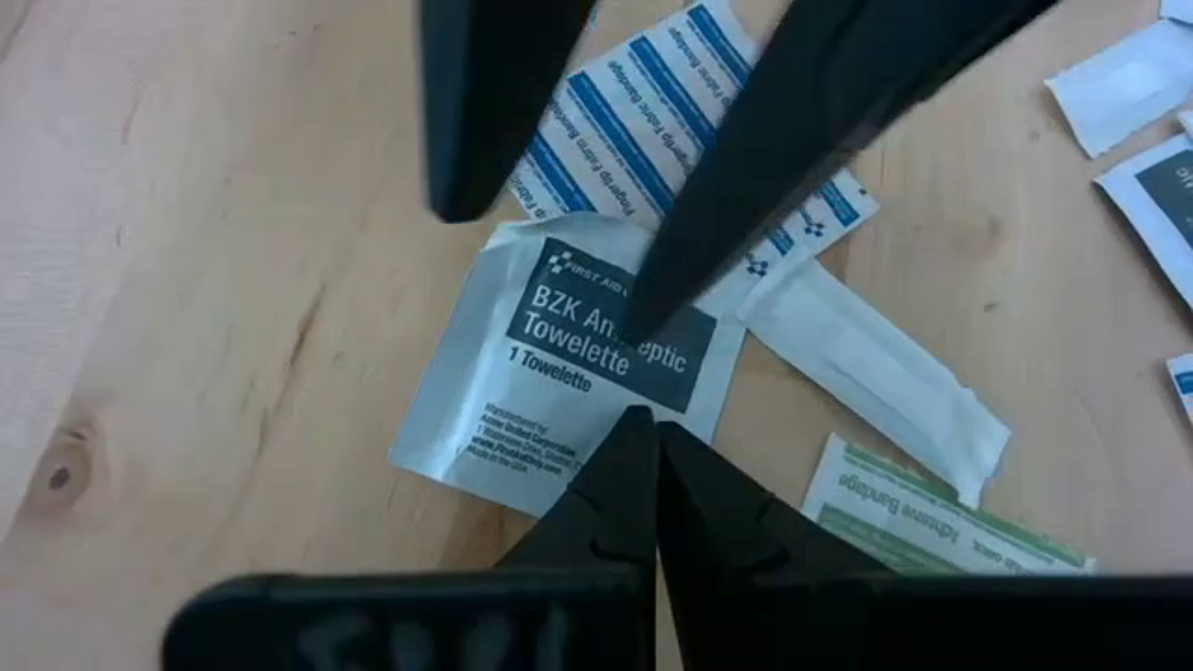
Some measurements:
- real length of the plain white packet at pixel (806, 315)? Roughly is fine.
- 5 centimeters.
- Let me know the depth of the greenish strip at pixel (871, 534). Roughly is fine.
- 10 centimeters.
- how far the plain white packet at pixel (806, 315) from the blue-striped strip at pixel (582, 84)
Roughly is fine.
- 6 centimeters.
